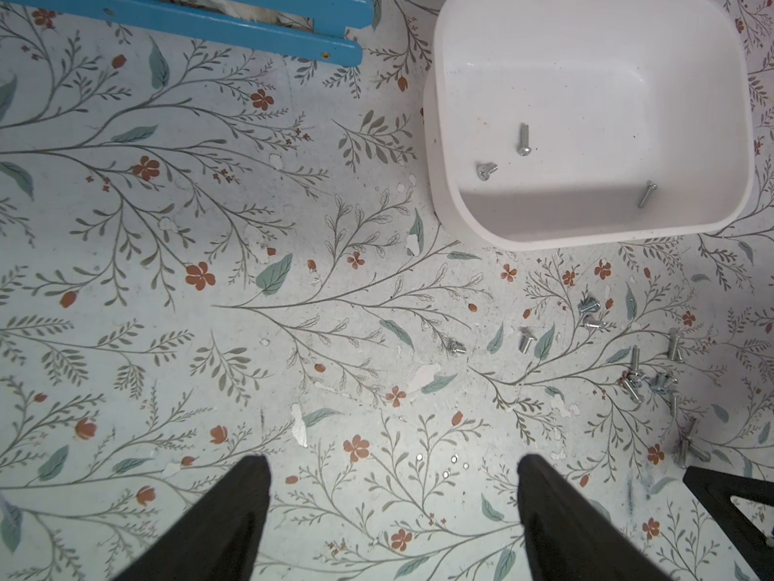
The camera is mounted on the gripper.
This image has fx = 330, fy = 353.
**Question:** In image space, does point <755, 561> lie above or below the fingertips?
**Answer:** below

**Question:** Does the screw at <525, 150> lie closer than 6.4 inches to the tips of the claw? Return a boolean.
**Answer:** false

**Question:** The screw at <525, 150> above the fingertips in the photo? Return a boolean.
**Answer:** true

